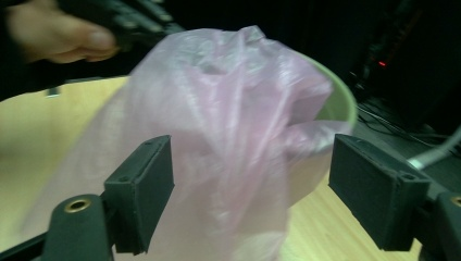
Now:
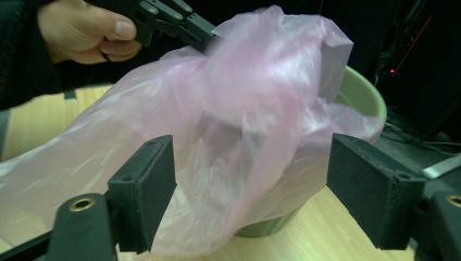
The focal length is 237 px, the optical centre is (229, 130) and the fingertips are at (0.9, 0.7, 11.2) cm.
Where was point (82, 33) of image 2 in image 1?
[56, 40]
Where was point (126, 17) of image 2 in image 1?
[104, 28]
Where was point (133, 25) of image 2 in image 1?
[111, 35]
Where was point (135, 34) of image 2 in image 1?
[114, 42]
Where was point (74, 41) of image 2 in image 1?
[48, 46]
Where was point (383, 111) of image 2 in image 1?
[353, 114]
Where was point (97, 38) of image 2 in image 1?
[73, 45]
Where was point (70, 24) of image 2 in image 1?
[44, 31]
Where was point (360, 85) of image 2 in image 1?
[337, 89]
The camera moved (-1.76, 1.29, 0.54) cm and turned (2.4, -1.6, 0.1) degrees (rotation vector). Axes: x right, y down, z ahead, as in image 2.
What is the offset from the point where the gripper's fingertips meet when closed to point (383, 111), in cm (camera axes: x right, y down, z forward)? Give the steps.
Match in image 1: (353, 114)
Lens distortion: small
Corrected for the turn = (353, 114) rotated by (-2.4, 1.6, -0.1) degrees = (361, 124)
Parallax in x = 361 - 383 = -22 px
Pixels from centre = 361 - 229 = 132 px
Depth = (focal length × move right - pixels from centre × move ahead) / parallax = (237 × (-1.76) - 132 × 0.54) / (-22) = (-417.12 - 71.28) / (-22) = -488.4 / (-22) = 22.2 cm
Right of the camera = (x - centre x) × depth / focal length = (383 - 229) × 22.2 / 237 = 14.4 cm
Down from the camera = (y - centre y) × depth / focal length = (111 - 130) × 22.2 / 237 = -1.8 cm
From the fingertips = (right, down, depth) - fingertips = (14.4, -1.8, 22.2) - (0.9, 0.7, 11.2) = (13.5, -2.5, 11.0) cm
Between the fingers? no
